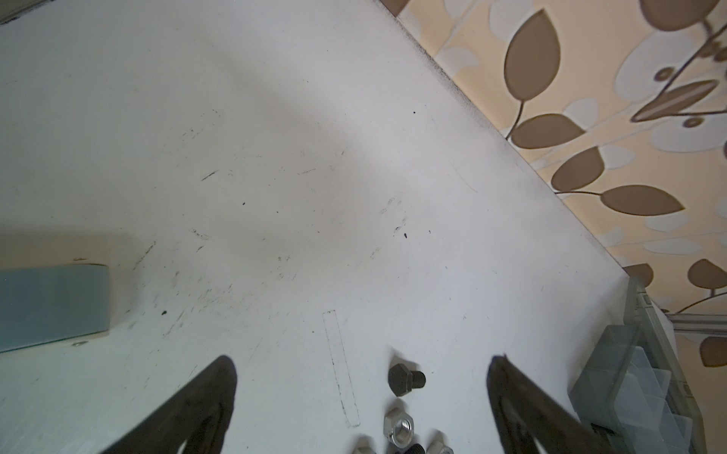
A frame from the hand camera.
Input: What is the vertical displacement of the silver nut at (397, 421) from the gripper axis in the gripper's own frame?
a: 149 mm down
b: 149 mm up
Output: a
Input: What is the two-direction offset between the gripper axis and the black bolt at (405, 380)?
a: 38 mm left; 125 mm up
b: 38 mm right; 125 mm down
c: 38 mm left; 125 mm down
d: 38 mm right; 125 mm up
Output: b
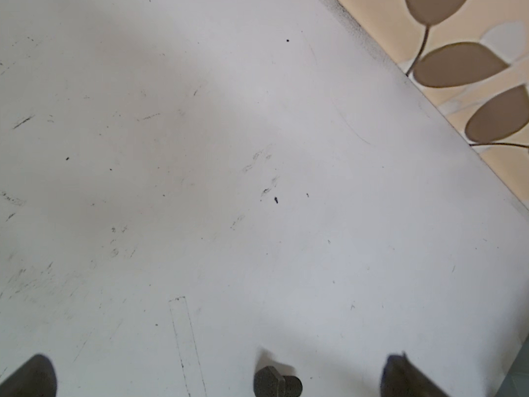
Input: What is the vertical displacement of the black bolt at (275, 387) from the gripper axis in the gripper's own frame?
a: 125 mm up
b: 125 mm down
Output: b
